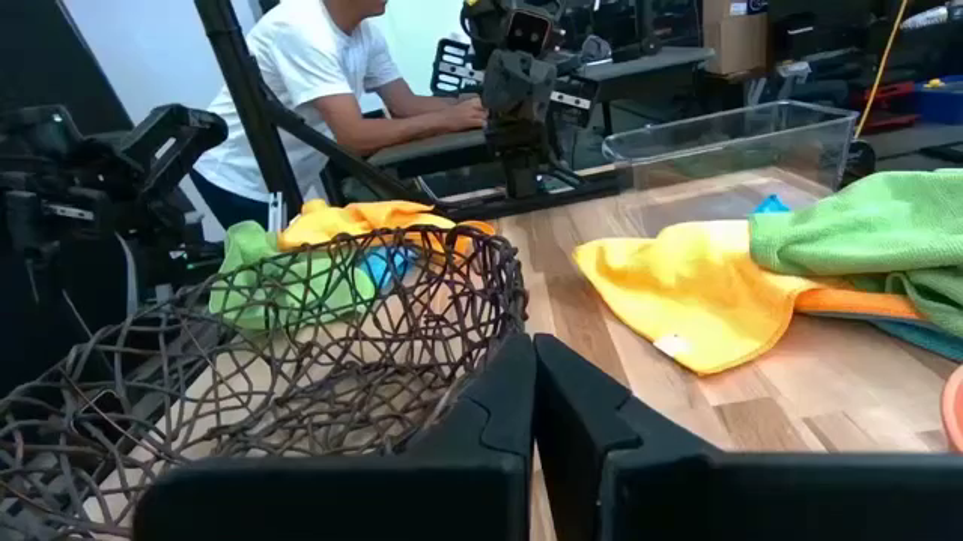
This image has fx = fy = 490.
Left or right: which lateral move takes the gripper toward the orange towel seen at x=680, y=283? right
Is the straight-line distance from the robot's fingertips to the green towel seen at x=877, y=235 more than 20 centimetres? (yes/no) yes
